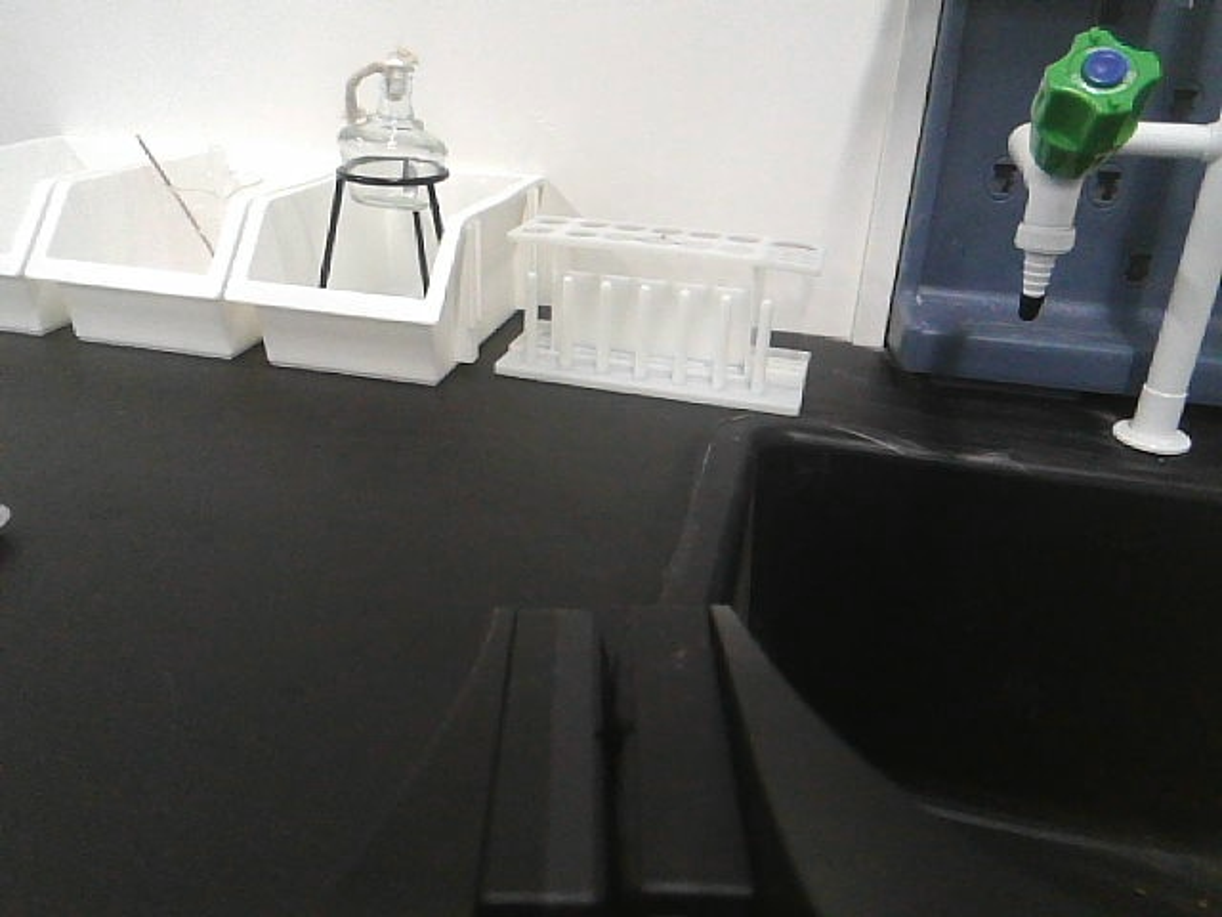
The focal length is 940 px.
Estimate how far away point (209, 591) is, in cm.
40.1
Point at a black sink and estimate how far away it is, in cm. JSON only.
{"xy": [993, 595], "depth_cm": 65.9}
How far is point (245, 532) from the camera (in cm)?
45.2
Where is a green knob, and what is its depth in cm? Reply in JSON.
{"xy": [1089, 86], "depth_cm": 43.9}
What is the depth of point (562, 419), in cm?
59.4
